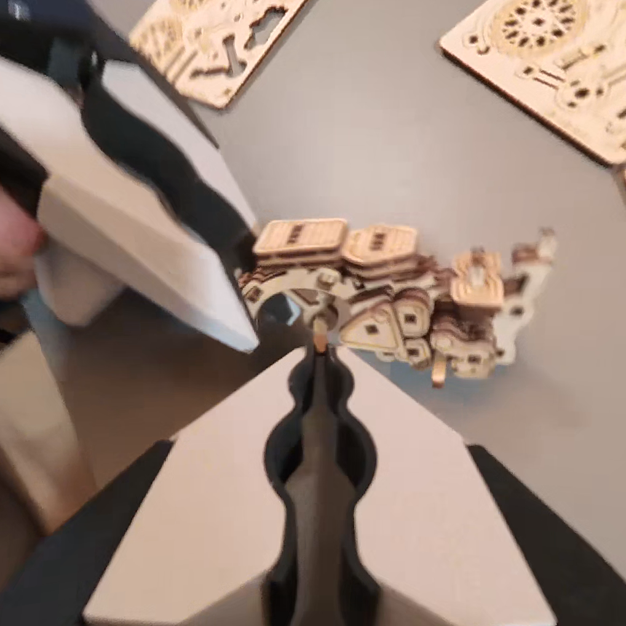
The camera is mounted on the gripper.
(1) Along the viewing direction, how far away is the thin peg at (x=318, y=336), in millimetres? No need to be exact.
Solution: 135
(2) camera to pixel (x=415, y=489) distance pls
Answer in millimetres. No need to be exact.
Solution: 80
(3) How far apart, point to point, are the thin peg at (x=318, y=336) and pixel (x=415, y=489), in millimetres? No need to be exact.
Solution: 61
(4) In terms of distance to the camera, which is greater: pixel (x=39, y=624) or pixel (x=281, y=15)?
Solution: pixel (x=281, y=15)
